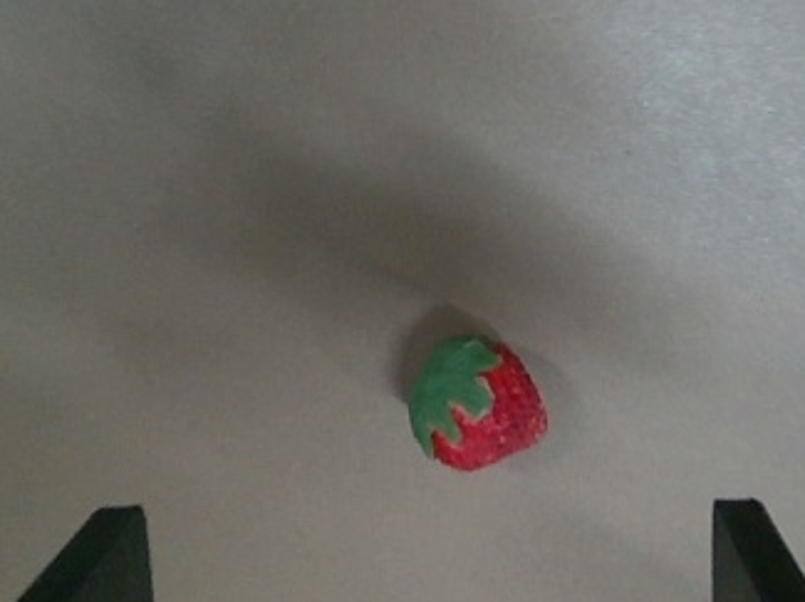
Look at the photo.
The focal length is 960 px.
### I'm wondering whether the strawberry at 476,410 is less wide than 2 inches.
Yes

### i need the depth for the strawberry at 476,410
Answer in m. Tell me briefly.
The strawberry at 476,410 is at a depth of 0.222 meters.

